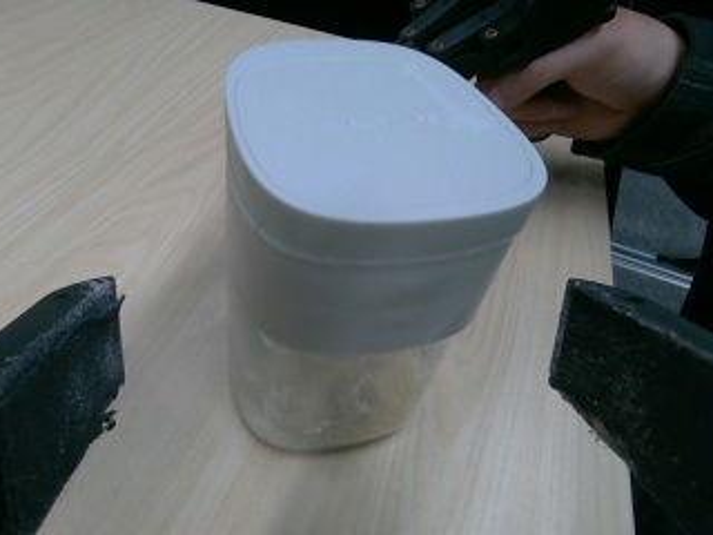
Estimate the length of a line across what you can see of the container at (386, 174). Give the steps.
True size ≈ 13.5 cm
Edges: (385, 43), (385, 433)
Size in the image = 433 − 43 = 390 px
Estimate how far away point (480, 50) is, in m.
0.213
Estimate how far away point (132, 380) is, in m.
0.193
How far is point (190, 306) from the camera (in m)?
0.221
